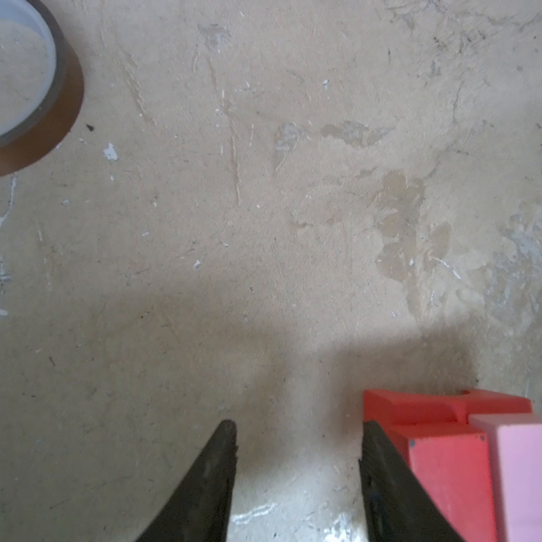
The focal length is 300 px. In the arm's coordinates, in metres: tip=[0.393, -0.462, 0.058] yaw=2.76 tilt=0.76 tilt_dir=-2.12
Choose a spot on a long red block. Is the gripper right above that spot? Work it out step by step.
Long red block: at (443, 450)
Spot straight below the gripper: (281, 420)
Error right in the image ≈ 0.048 m
Error up in the image ≈ -0.003 m
Image right, in the arm's axes = (cos(yaw), sin(yaw)) = (cos(2.76), sin(2.76)) = (-0.928, 0.372)
Image up, in the arm's axes = (-sin(yaw), cos(yaw)) = (-0.372, -0.928)
Move = error right × image right + error up × image up = 0.048 × (-0.928, 0.372) + (-0.003) × (-0.372, -0.928) = (-0.043, 0.021) m
Goal = tip + move = (0.393, -0.462) + (-0.043, 0.021) = (0.350, -0.441) m
Length of the move = √((-0.043)² + 0.021²) = 0.048 m
Lined up (within 0.02 m)? 0.048 ≥ 0.02, so no
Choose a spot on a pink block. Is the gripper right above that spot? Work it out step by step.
Pink block: at (534, 477)
Spot straight below the gripper: (281, 420)
Error right in the image ≈ 0.079 m
Error up in the image ≈ -0.011 m
Image right, in the arm's axes = (cos(yaw), sin(yaw)) = (cos(2.76), sin(2.76)) = (-0.928, 0.372)
Image up, in the arm's axes = (-sin(yaw), cos(yaw)) = (-0.372, -0.928)
Move = error right × image right + error up × image up = 0.079 × (-0.928, 0.372) + (-0.011) × (-0.372, -0.928) = (-0.069, 0.040) m
Goal = tip + move = (0.393, -0.462) + (-0.069, 0.040) = (0.324, -0.422) m
Length of the move = √((-0.069)² + 0.040²) = 0.080 m
Lined up (within 0.02 m)? 0.080 ≥ 0.02, so no
